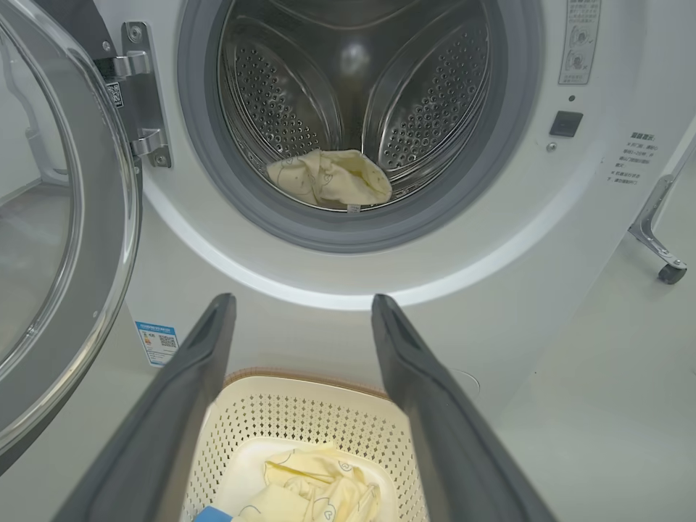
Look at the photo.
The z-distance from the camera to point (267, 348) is 0.523 metres.
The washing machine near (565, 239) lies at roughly 0.388 metres from the camera.
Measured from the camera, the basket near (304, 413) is 0.506 metres away.
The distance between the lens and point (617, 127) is 0.324 metres.
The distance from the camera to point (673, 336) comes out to 0.848 metres.
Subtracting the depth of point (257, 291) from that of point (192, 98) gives -0.129 metres.
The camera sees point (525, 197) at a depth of 0.380 metres.
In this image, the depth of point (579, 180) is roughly 0.355 metres.
